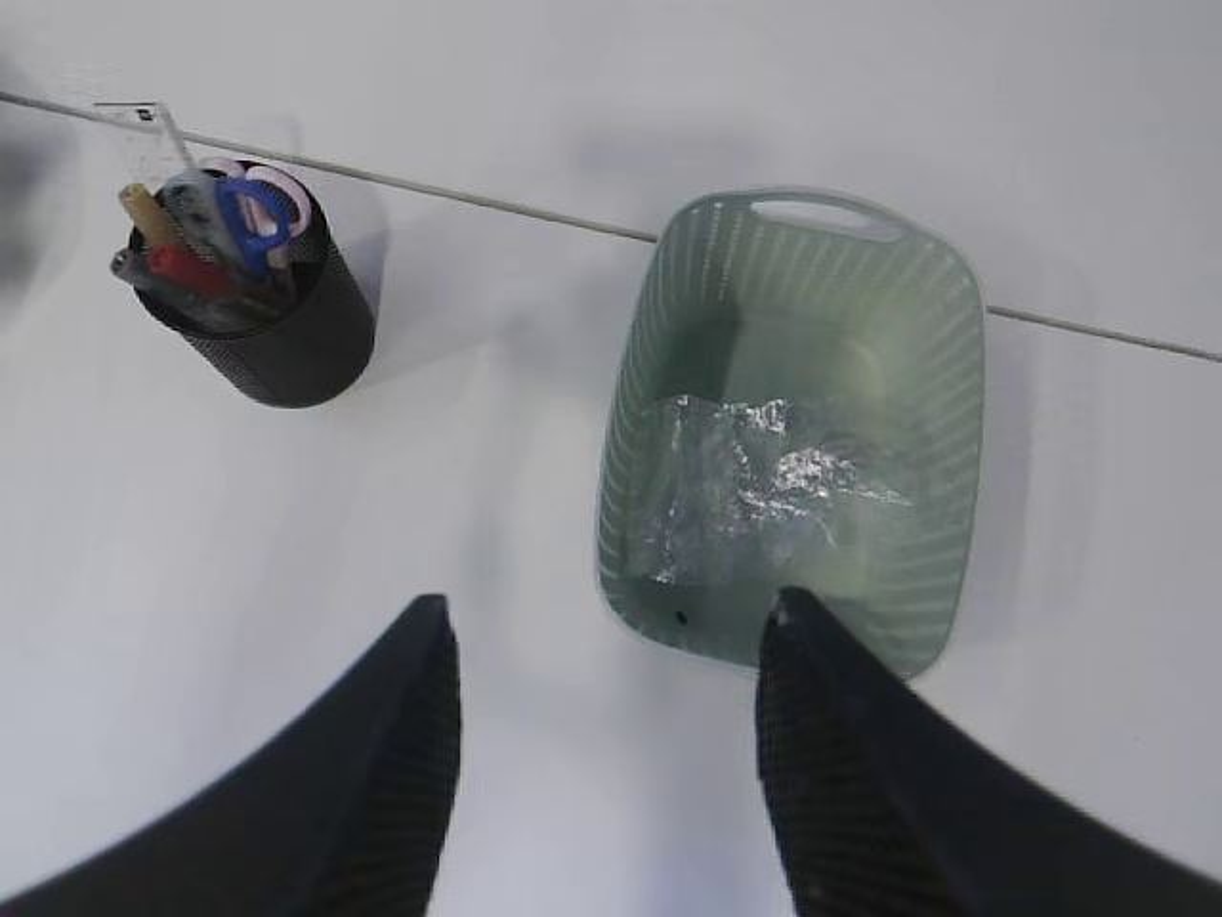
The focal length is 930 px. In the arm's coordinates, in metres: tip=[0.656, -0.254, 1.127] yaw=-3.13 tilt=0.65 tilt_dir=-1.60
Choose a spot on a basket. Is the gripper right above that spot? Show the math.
Basket: pixel (791, 430)
Where the gripper would land: (575, 628)
Offset right in the image ≈ 0.102 m
Offset up in the image ≈ 0.090 m
Image right, in the arm's axes = (cos(yaw), sin(yaw)) = (cos(-3.13), sin(-3.13)) = (-1.000, -0.012)
Image up, in the arm's axes = (-sin(yaw), cos(yaw)) = (0.012, -1.000)
Move = offset right × image right + offset up × image up = 0.102 × (-1.000, -0.012) + 0.090 × (0.012, -1.000) = (-0.101, -0.091) m
New position = tip + move = (0.656, -0.254) + (-0.101, -0.091) = (0.555, -0.345) m
Length of the move = √((-0.101)² + (-0.091)²) = 0.136 m
Lined up (within 0.02 m)? 0.136 ≥ 0.02, so no
